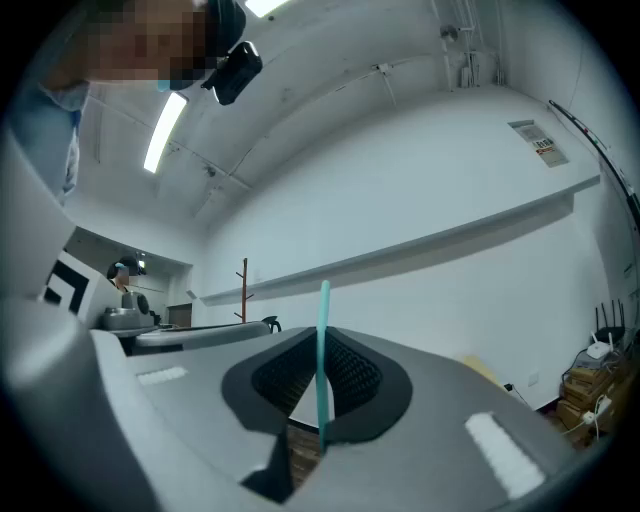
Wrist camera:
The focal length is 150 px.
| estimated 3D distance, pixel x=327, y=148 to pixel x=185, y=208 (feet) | 11.2 |
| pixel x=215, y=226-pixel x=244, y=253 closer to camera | pixel x=244, y=253 |
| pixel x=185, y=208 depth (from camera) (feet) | 8.9 |
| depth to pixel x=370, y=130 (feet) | 4.1 |
